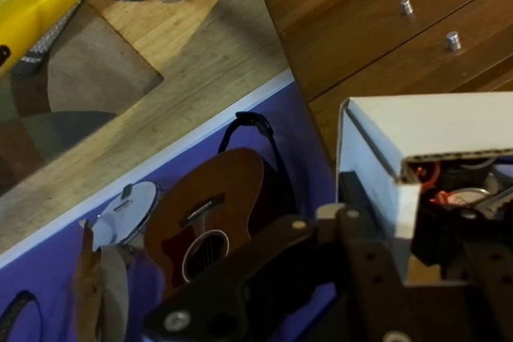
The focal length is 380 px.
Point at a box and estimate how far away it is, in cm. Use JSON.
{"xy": [399, 130], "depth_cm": 13.6}
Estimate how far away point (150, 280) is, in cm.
104.4
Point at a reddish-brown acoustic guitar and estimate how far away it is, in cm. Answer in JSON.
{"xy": [220, 205], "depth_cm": 84.5}
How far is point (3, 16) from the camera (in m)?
0.501
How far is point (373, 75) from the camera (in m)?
0.477
